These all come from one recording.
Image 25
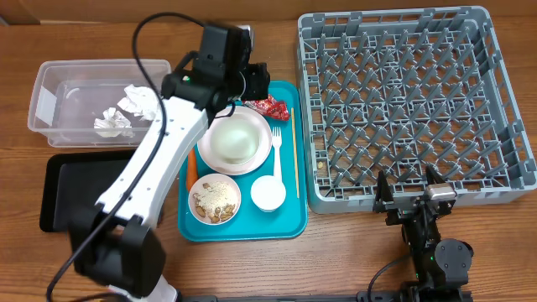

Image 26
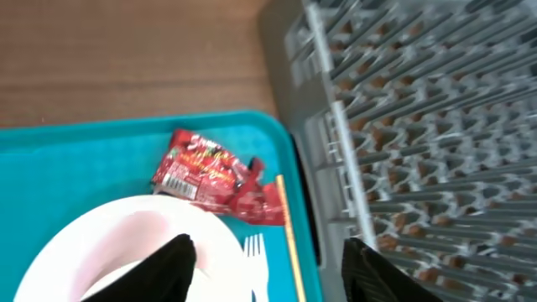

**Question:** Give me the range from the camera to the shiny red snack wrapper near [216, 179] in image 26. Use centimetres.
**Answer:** 27.3

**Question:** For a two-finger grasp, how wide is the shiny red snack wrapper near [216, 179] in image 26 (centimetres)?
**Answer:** 6.0

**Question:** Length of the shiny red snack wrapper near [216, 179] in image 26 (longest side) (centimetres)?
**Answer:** 11.8

